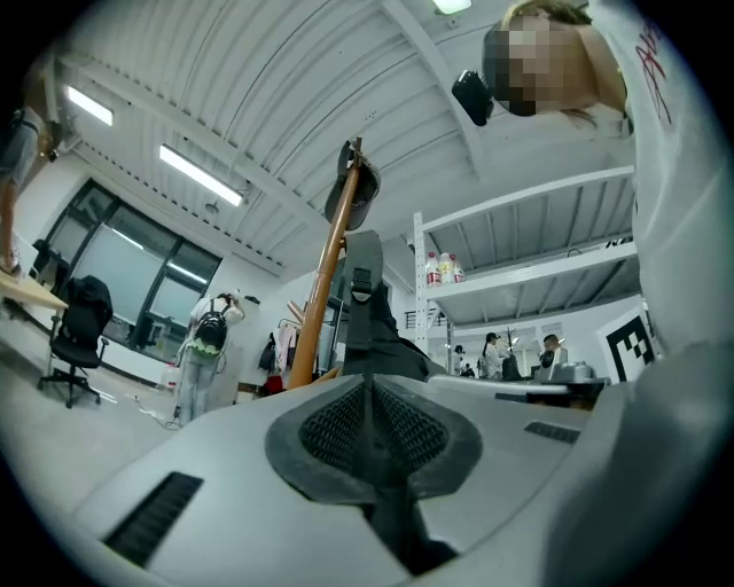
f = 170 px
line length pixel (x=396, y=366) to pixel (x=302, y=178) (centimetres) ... 216.1
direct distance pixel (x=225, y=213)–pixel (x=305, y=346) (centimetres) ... 321.3
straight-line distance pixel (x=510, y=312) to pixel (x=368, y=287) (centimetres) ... 109.0
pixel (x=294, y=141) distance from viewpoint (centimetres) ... 131.0
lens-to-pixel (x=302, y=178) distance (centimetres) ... 170.3
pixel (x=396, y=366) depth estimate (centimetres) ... 28.3
